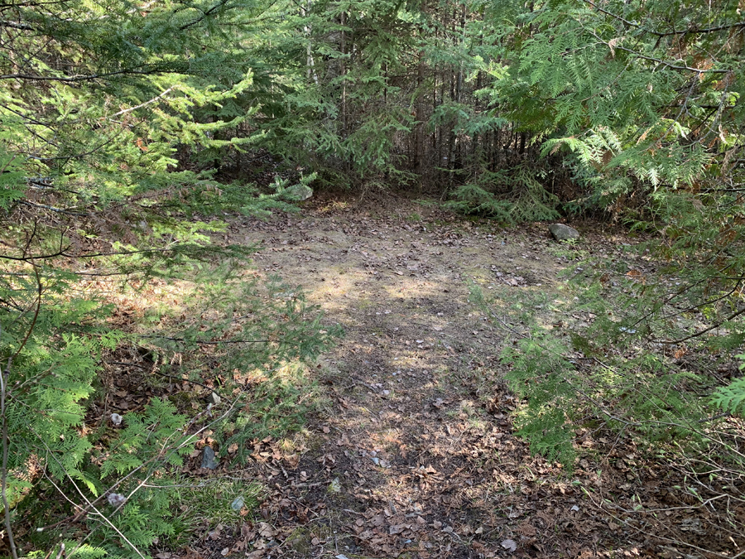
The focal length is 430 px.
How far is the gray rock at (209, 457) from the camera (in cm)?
395.4
